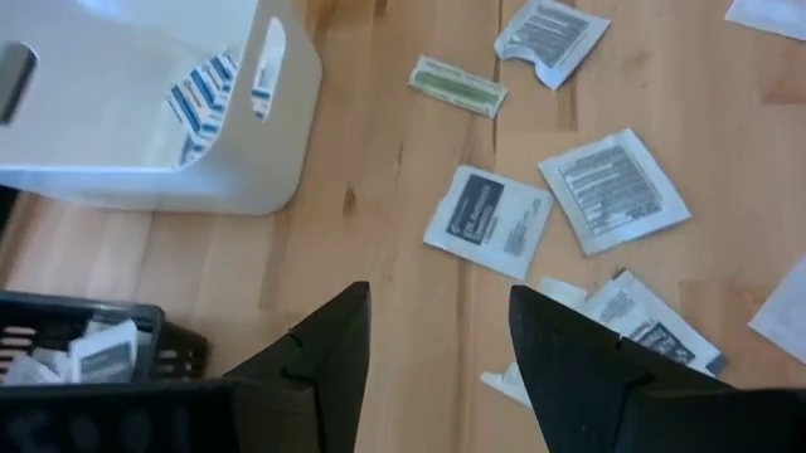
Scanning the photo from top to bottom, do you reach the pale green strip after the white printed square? No.
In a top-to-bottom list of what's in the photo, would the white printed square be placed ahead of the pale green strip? No.
